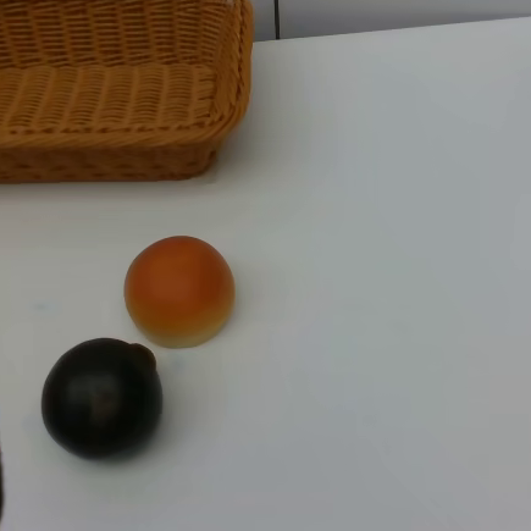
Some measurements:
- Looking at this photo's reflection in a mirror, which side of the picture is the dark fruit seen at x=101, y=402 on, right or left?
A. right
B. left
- A.
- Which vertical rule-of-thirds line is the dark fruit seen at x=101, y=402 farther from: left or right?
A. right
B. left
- A.
